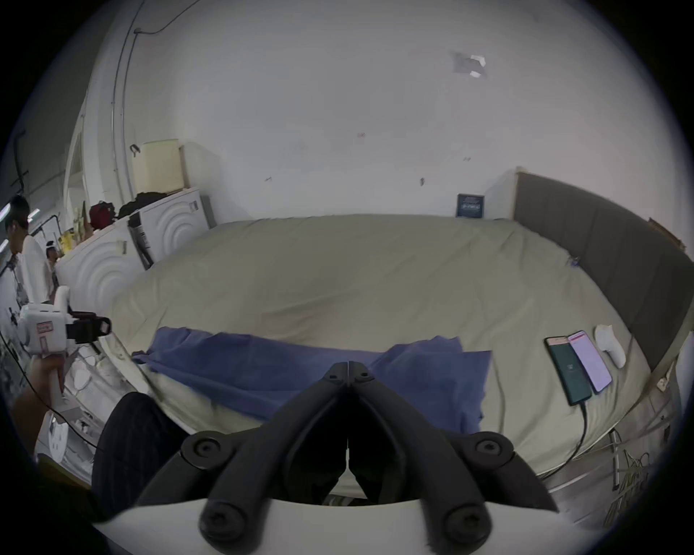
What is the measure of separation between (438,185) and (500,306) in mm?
914

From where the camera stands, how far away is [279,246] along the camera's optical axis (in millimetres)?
790

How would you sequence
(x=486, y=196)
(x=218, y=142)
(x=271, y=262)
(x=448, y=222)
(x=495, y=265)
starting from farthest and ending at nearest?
(x=218, y=142) > (x=486, y=196) > (x=448, y=222) > (x=271, y=262) > (x=495, y=265)

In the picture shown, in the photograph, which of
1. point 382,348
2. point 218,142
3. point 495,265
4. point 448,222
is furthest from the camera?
point 218,142

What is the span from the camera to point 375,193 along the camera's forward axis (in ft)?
3.810

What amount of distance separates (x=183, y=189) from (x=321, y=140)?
4.089 feet

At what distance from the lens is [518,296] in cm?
40.3

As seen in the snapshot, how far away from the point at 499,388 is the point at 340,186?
123.0cm

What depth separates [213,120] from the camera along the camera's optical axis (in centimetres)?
102.3

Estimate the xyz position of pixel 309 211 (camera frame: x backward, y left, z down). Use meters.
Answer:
(-1.306, 0.249, -0.439)

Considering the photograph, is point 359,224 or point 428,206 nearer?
point 359,224

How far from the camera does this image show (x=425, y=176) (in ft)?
3.424

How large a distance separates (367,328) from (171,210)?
1482mm

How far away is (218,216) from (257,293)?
54.68 inches

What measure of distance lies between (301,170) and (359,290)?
1028 millimetres

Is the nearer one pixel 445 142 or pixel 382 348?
pixel 382 348

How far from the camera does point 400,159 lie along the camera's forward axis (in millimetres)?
1025

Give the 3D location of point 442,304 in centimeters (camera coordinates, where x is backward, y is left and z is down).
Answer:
(-42.4, -21.2, 6.0)

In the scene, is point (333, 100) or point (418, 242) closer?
point (418, 242)

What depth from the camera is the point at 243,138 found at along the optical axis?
1.094m

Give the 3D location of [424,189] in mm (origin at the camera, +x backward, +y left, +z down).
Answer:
(-1084, -456, -520)

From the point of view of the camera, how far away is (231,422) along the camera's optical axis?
0.779ft

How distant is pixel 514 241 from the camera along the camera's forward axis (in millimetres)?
649
